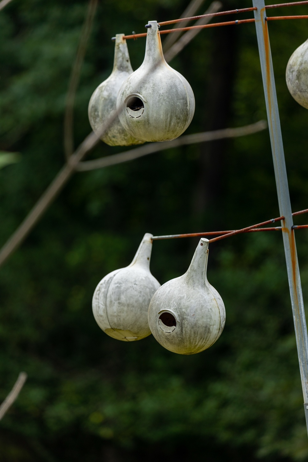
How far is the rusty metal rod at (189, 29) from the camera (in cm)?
674.1
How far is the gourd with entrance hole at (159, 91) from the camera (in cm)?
689.2
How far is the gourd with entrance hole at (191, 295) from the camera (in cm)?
683.5
